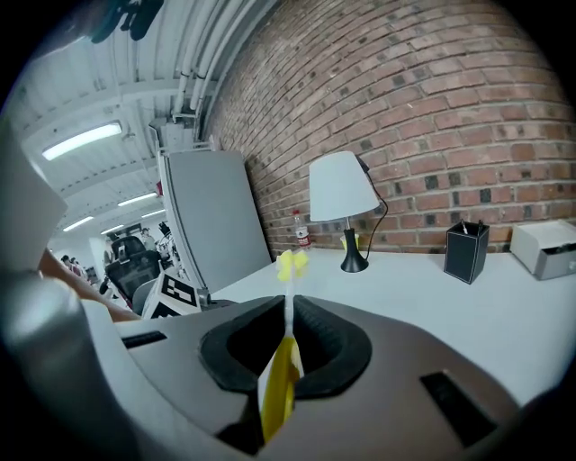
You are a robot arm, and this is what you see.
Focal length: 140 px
Work out whether point (238, 144) or the brush handle at (288, 311) is the more distant one.
(A) point (238, 144) (B) the brush handle at (288, 311)

A

Work out whether point (319, 203) or point (190, 187) is the more distant one.
(A) point (319, 203) (B) point (190, 187)

B

Work out whether point (197, 153) or point (346, 284) is the more distant one.
(A) point (346, 284) (B) point (197, 153)

B

Work out whether point (337, 155) or point (230, 259) is the more distant one.
(A) point (337, 155) (B) point (230, 259)

B

For the log: distance between point (230, 259) and the brush handle at (288, 311)?
(A) 0.83m (B) 1.68m

A

